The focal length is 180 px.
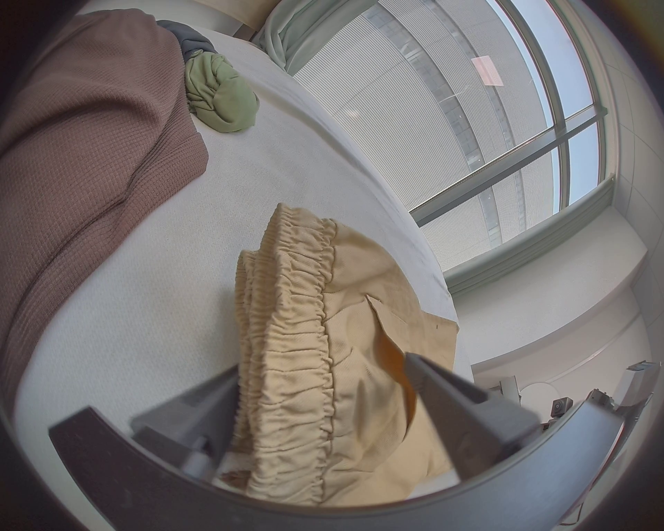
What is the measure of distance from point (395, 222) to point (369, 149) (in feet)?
2.68

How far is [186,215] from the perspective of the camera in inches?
3.47

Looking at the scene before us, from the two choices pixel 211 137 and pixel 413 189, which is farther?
pixel 413 189

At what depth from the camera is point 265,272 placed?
0.07 metres

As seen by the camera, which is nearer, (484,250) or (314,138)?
(314,138)

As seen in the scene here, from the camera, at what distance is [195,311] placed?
0.244 feet

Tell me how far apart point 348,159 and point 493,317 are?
1.97m

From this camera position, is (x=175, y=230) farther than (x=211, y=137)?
No

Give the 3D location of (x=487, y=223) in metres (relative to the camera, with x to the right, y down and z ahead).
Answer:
(1.326, -0.362, 1.210)

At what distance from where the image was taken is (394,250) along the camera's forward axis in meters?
0.37

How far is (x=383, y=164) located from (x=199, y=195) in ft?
4.20

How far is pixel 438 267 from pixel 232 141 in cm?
132.0

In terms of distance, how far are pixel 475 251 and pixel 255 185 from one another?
1.92 meters

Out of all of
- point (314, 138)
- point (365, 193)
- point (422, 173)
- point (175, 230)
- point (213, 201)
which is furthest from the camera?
point (422, 173)

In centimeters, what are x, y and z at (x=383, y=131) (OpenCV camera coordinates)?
(32.6, -84.9, 95.2)

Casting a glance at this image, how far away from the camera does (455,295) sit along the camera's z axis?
167.4cm

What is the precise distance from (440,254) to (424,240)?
0.53 meters

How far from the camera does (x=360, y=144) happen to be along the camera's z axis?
1.02 metres

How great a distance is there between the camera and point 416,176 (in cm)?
114.8

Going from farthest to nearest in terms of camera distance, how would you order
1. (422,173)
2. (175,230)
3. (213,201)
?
1. (422,173)
2. (213,201)
3. (175,230)

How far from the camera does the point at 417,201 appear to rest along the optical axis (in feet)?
4.25

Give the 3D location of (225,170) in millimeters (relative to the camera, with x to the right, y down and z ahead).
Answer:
(-88, -78, 124)

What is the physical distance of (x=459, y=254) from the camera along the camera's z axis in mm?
1471
